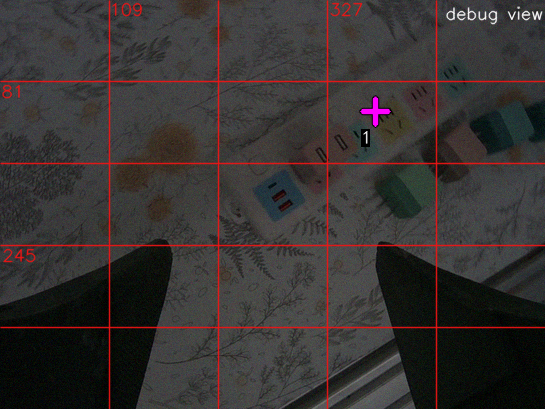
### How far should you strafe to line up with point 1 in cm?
9.4 cm to the right.

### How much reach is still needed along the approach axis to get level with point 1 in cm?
About 18.1 cm, forward only.

